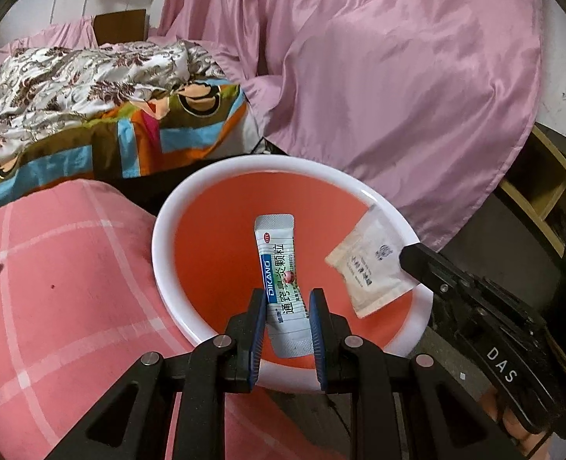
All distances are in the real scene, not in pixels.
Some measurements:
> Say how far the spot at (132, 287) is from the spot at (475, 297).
21.2 cm
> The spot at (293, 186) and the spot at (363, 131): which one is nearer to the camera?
The spot at (293, 186)
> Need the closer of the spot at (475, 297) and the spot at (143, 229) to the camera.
The spot at (475, 297)
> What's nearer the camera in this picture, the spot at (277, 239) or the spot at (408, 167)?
The spot at (277, 239)
